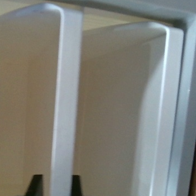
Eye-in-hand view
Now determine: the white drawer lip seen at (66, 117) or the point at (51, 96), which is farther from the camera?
The point at (51, 96) lies farther out.
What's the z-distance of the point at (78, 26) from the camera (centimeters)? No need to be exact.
Depth: 12 cm.
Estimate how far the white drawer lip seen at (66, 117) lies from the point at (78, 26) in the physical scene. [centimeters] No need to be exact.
5 cm
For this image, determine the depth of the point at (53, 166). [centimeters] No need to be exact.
Depth: 12 cm.
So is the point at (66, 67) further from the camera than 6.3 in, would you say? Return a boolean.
false
